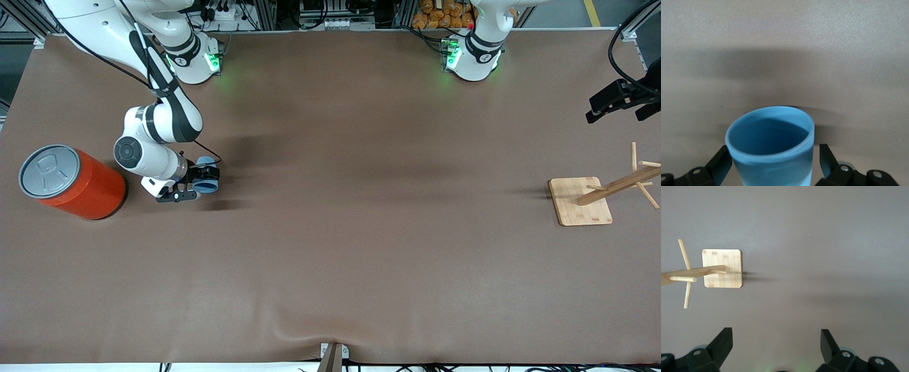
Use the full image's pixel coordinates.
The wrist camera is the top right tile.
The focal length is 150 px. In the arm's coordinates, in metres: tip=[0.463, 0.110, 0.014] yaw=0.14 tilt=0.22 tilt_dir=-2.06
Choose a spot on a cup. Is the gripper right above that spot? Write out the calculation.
Cup: at (772, 149)
Spot straight below the gripper: (778, 141)
Gap right in the picture ≈ -0.007 m
Gap up in the picture ≈ -0.010 m
Picture right, in the arm's axes = (cos(yaw), sin(yaw)) = (cos(0.14), sin(0.14)) = (0.990, 0.140)
Picture up, in the arm's axes = (-sin(yaw), cos(yaw)) = (-0.140, 0.990)
Move = gap right × picture right + gap up × picture up = -0.007 × (0.990, 0.140) + (-0.010) × (-0.140, 0.990) = (-0.006, -0.011) m
Goal = tip + move = (0.463, 0.110) + (-0.006, -0.011) = (0.457, 0.099) m
Length of the move = √((-0.006)² + (-0.011)²) = 0.013 m
Lined up (within 0.02 m)? 0.013 < 0.02, so yes
